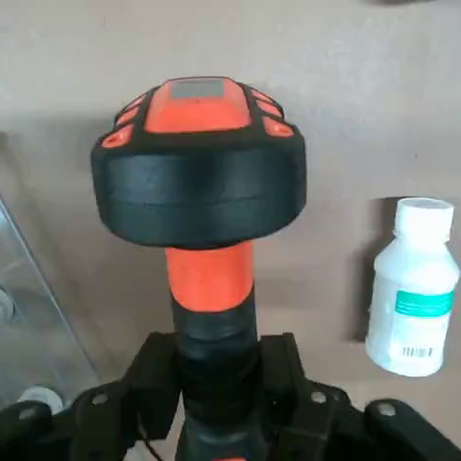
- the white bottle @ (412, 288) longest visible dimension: 104 mm
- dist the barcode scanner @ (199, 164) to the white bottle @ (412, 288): 164 mm
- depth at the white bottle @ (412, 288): 201 mm
